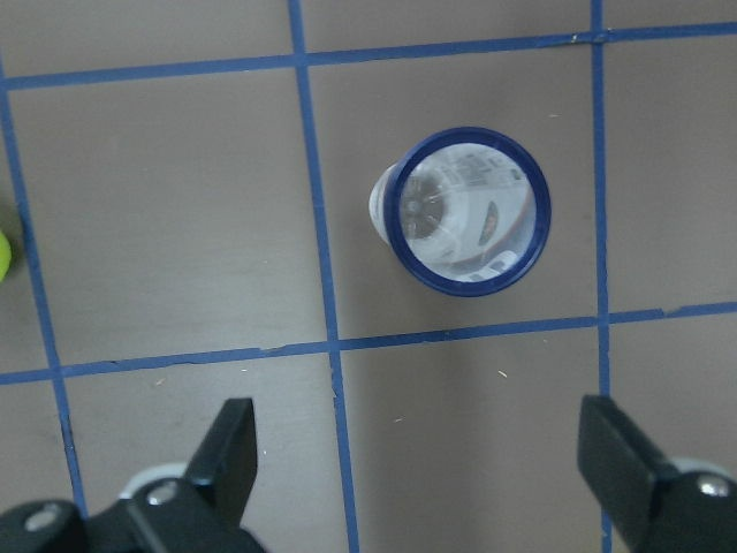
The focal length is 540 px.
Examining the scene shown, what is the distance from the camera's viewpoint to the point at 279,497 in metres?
0.488

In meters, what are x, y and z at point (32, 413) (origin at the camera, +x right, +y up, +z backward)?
(-0.298, -0.120, -0.464)

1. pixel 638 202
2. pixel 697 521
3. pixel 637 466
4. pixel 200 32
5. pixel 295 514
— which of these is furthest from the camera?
pixel 295 514

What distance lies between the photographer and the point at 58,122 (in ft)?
1.402

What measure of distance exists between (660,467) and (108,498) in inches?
19.79

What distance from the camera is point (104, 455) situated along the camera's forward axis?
473 mm

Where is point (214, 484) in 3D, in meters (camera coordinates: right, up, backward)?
(-0.033, -0.043, -0.110)

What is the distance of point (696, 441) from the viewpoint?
19.70 inches

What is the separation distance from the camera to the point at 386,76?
17.10 inches

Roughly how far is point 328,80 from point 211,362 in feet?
0.840

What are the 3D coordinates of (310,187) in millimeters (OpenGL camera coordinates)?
(-56, 72, -445)

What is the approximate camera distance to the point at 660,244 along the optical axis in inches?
18.44

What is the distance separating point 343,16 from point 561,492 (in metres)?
0.459

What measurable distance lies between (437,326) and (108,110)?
322 mm

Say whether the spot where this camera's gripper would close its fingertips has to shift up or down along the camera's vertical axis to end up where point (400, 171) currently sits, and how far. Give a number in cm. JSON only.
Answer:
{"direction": "up", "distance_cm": 8.5}

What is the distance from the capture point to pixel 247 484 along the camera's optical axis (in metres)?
0.134

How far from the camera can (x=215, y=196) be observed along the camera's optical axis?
1.452 ft

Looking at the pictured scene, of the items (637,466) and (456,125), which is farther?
(456,125)

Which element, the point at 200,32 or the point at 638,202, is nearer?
the point at 200,32

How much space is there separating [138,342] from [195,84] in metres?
0.219

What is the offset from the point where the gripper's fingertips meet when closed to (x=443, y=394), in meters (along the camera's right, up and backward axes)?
(0.047, -0.068, -0.321)

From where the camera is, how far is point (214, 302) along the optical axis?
0.456 metres

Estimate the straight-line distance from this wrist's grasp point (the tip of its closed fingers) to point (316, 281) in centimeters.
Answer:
30.7

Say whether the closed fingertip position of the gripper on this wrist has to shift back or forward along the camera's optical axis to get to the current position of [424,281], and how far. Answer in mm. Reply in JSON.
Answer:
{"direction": "forward", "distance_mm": 90}

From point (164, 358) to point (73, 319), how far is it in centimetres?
8.1

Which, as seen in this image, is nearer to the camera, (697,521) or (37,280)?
(697,521)

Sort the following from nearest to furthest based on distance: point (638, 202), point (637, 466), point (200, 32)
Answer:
point (637, 466), point (200, 32), point (638, 202)
